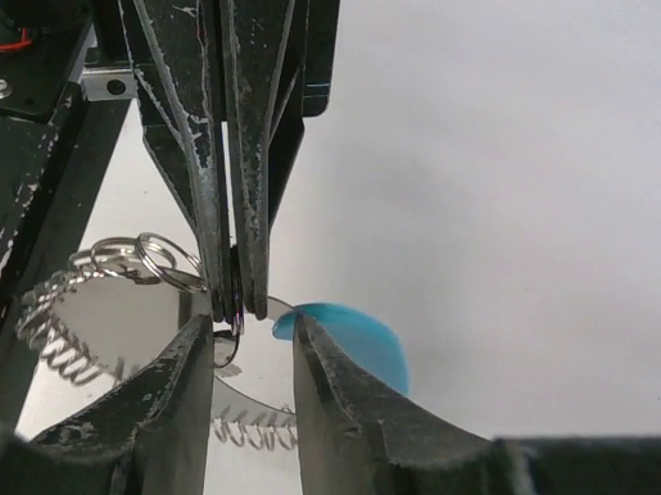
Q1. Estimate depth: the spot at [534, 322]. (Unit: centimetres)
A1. 41.0 centimetres

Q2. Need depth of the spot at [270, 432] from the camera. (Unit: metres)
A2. 0.329 metres

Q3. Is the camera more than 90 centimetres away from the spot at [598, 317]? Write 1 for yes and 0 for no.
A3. 0

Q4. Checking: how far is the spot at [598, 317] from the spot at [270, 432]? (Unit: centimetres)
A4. 25.6 centimetres

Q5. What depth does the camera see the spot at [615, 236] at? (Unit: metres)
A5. 0.462 metres

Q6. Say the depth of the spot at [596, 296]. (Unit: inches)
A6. 17.0 inches

